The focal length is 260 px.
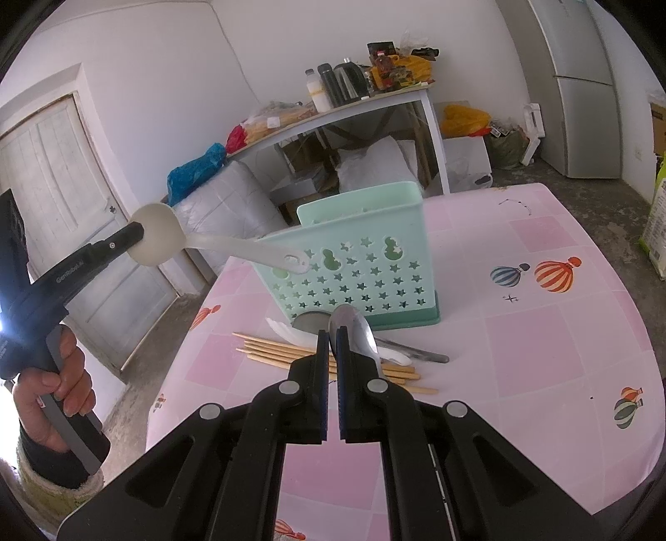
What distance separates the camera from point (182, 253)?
1.49 meters

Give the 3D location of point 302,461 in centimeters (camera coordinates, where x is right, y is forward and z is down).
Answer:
(-2.5, 18.7, 17.0)

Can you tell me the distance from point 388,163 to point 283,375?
4.761 feet

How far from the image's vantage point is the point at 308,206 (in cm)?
27.8

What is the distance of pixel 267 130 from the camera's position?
3.446 ft

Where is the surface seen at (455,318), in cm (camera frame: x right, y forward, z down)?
(13.7, 25.4, 4.8)

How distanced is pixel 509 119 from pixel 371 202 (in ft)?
7.21

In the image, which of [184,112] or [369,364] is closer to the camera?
[369,364]

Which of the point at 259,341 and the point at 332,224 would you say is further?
the point at 259,341

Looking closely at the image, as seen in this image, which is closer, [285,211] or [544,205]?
[544,205]

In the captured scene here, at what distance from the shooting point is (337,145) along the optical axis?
6.454ft

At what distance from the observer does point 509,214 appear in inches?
13.97

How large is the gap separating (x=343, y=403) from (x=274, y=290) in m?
0.22

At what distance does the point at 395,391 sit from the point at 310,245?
0.572 feet

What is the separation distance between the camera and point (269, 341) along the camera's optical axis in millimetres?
330

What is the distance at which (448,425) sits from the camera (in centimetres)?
5.8

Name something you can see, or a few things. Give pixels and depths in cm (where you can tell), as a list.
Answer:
- wooden chopsticks [271, 352]: 31.3 cm
- metal spoon [354, 329]
- white door [63, 200]
- mint caddy [366, 266]: 23.4 cm
- metal handle [416, 354]: 23.8 cm
- pink worktop [541, 354]: 17.4 cm

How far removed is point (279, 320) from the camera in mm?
360
